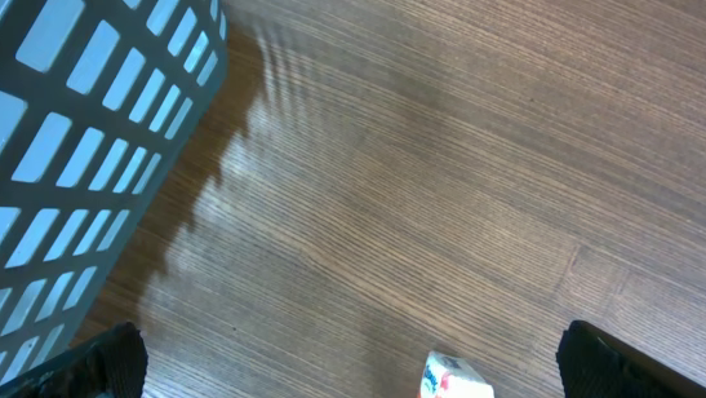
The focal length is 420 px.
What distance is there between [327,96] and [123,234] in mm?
160

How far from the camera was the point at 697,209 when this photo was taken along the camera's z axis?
283mm

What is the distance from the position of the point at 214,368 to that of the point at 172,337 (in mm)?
35

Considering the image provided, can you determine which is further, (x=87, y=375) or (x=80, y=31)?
(x=80, y=31)

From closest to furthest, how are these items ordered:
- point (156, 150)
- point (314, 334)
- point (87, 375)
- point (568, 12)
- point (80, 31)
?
point (87, 375)
point (80, 31)
point (156, 150)
point (314, 334)
point (568, 12)

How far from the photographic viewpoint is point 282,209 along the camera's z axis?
287 mm

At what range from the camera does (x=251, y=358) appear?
0.910ft

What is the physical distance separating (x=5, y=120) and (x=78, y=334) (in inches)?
8.29

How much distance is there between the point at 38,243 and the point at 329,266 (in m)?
0.162

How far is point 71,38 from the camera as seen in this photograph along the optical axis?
0.437 feet

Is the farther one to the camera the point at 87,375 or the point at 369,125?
the point at 369,125

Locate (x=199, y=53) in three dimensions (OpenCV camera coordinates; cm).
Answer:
(-8.3, -7.9, 22.6)

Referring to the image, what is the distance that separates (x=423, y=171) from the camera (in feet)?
0.946

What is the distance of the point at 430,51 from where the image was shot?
29.7 cm

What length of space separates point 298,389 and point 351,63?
8.84 inches

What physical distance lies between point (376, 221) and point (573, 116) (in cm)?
15.7

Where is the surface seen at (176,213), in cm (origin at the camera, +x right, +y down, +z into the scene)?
(-12.1, 1.0, 28.7)

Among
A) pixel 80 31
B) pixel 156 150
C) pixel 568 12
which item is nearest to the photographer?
pixel 80 31

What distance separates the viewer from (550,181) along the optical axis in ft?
0.940

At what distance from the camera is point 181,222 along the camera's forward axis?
0.941ft

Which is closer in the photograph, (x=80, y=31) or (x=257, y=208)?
(x=80, y=31)

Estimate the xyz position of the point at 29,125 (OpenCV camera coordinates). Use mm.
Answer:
(-104, -23, 133)

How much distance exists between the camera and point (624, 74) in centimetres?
29.4
